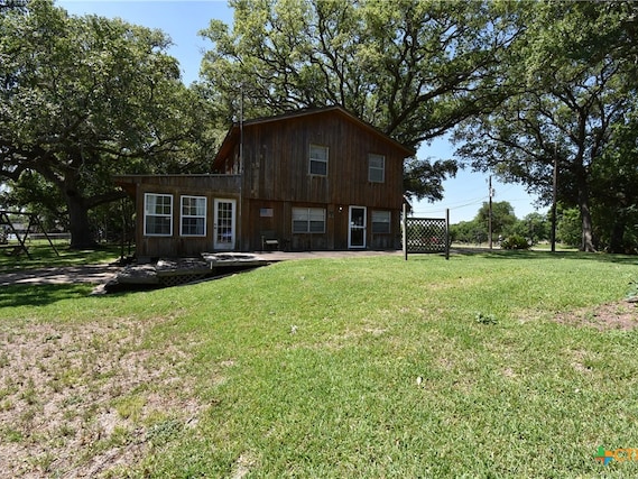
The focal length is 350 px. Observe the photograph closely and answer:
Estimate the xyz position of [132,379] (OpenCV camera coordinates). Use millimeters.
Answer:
(-2052, 1550, 3955)

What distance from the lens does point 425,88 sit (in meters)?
23.1

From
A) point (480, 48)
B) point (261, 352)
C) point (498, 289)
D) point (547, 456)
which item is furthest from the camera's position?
point (480, 48)

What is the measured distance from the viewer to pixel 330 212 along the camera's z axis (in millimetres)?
16100

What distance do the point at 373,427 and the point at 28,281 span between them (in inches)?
476

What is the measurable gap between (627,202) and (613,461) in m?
27.8

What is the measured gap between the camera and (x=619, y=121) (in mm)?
21033

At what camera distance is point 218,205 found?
1398 centimetres

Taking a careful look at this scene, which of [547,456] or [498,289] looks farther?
[498,289]

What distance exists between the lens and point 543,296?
16.9ft

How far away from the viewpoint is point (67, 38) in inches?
551

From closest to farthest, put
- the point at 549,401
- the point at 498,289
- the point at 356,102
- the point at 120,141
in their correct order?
the point at 549,401
the point at 498,289
the point at 120,141
the point at 356,102

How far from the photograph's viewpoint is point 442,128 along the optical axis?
968 inches

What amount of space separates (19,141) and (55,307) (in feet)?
38.9

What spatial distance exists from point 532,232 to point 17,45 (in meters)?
70.4

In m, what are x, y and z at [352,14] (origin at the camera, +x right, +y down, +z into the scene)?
(1.93, -12.73, 19.76)

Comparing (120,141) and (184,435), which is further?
(120,141)

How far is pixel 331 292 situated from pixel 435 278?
2166 mm

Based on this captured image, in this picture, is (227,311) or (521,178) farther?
(521,178)

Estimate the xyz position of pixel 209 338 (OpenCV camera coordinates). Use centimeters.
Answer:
(-155, 140, 502)

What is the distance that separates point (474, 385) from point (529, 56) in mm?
14523

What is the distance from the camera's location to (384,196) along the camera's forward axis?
1723 centimetres

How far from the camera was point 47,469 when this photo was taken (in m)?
2.63
